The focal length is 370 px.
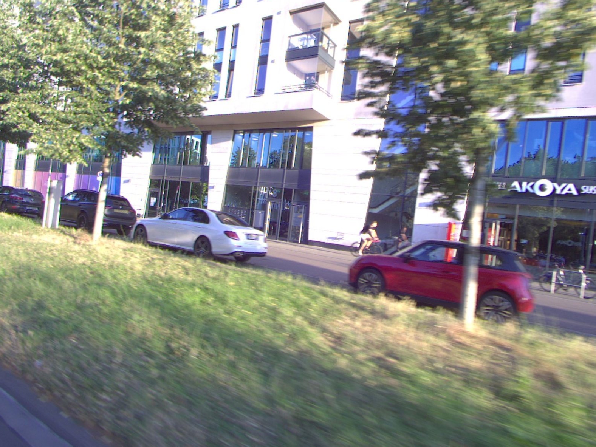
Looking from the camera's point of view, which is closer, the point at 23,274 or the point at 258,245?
the point at 23,274

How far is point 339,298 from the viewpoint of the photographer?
679cm

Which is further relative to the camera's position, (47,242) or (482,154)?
(47,242)

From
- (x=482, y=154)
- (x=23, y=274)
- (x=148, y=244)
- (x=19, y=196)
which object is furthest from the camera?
(x=19, y=196)

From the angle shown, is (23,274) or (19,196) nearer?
(23,274)

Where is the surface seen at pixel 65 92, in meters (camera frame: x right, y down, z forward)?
(-5.94, -3.24, 10.05)

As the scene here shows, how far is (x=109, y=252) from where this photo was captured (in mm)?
9571

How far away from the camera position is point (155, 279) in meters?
7.12

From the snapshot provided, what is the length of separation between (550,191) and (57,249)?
17.8 metres

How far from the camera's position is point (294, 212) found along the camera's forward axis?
79.2 feet

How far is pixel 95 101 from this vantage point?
10.5 m

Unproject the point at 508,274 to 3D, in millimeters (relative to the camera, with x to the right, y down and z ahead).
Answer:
(3866, 905, 6595)

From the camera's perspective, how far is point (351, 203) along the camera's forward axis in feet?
68.4

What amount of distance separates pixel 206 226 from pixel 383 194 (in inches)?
587

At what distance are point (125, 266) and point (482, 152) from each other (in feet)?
22.2

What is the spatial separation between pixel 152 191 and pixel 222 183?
8196 mm

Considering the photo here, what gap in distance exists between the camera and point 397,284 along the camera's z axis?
768 centimetres

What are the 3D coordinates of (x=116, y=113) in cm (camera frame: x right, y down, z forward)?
(-512, -300, 1102)

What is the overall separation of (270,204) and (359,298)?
2255 cm

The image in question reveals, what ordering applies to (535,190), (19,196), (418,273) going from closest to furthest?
(418,273) → (535,190) → (19,196)

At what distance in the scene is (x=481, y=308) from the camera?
6.72 meters

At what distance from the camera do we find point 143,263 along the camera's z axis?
28.2 ft

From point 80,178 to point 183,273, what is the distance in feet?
118
